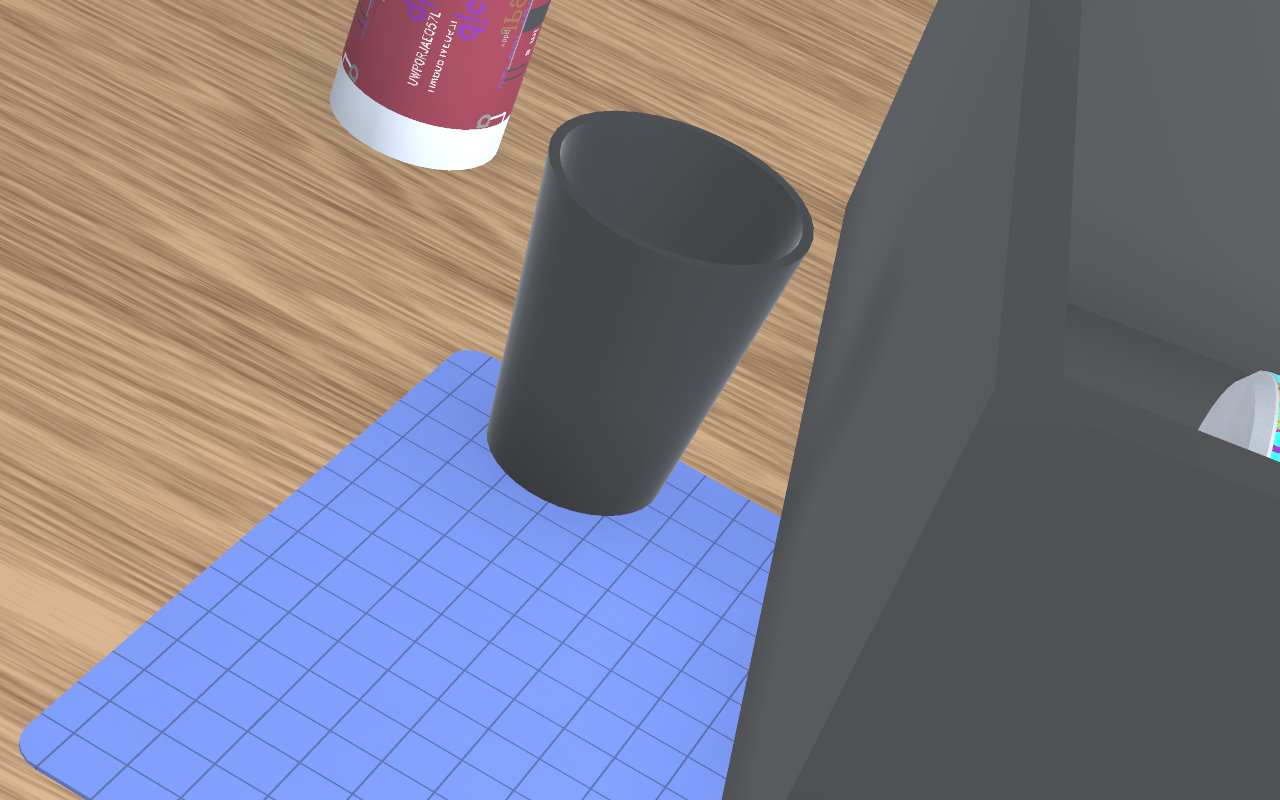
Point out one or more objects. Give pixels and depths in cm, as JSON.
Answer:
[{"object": "cup", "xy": [634, 306], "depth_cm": 64.0}]

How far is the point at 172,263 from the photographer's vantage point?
2.350 feet

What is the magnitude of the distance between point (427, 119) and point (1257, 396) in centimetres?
26.1

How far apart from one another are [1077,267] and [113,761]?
411mm

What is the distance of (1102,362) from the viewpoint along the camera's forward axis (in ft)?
2.754

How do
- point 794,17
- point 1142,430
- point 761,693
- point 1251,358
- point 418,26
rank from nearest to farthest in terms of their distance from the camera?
1. point 1142,430
2. point 761,693
3. point 418,26
4. point 1251,358
5. point 794,17

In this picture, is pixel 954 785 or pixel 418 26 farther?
pixel 418 26

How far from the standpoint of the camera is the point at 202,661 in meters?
0.592

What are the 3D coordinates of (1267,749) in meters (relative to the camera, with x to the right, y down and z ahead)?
(0.118, 0.066, 0.493)

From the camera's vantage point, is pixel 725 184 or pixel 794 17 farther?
pixel 794 17

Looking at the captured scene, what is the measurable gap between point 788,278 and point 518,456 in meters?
0.087

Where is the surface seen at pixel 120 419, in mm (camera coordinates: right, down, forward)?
(-130, 5, 654)

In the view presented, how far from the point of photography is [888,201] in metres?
0.749

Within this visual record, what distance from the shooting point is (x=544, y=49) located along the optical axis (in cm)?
89.3

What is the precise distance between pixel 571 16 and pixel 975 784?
47.1 centimetres

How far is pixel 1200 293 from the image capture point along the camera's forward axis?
2.804 ft

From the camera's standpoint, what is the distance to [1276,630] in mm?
479

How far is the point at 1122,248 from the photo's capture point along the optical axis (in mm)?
851
